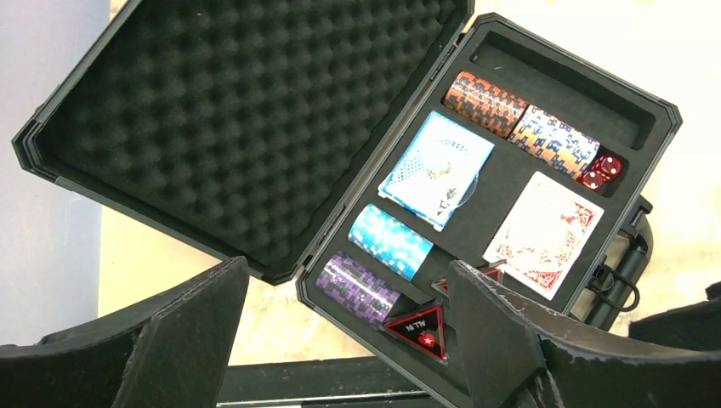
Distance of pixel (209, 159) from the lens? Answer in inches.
It's about 11 inches away.
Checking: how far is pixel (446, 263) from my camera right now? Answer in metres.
The camera is 0.34 metres from pixel (446, 263).
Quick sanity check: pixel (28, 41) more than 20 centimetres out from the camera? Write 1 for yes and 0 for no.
1
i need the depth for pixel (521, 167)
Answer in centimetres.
Maybe 33 centimetres.
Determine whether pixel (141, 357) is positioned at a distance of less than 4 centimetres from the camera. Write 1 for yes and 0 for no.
0
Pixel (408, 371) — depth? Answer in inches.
It's about 12 inches away.
